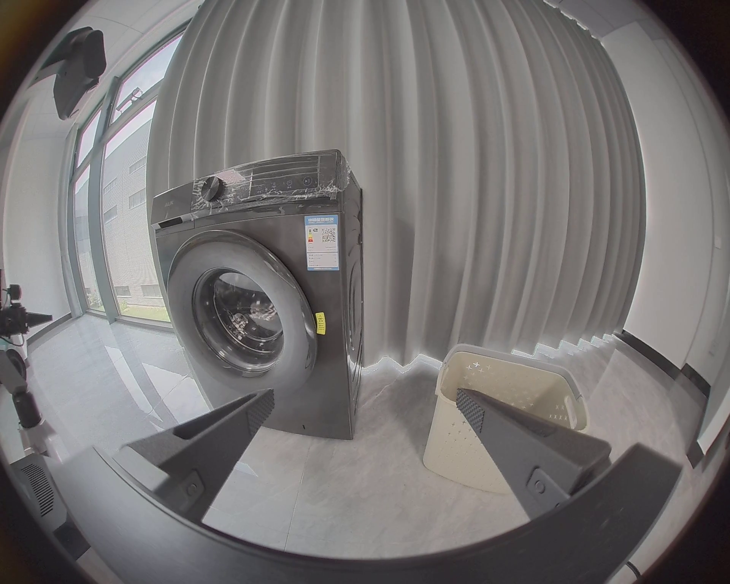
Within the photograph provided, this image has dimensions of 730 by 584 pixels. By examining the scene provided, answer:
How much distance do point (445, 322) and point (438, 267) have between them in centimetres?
26.6

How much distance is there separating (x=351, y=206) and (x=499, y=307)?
841 millimetres

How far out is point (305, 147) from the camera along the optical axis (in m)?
0.713

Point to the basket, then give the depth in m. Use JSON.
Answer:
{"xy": [502, 388], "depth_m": 0.508}

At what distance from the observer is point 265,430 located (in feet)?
1.981

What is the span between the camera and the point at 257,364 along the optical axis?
1.698 ft

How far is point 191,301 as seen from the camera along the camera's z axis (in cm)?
44.6

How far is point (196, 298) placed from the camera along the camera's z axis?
0.452 m

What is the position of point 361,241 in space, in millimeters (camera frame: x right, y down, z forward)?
(-13, -188, 728)

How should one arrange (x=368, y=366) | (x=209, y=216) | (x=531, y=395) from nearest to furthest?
(x=209, y=216), (x=531, y=395), (x=368, y=366)

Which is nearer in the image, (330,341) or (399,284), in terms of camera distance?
(330,341)

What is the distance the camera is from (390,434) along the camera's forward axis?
614 mm

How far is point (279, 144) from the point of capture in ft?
2.270

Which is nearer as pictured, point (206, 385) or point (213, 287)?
point (213, 287)

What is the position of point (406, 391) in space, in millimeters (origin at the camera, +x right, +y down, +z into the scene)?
(186, 452, 820)

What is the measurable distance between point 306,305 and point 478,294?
0.794 meters

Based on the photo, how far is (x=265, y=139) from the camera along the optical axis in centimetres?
67.2

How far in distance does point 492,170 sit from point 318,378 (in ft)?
3.309
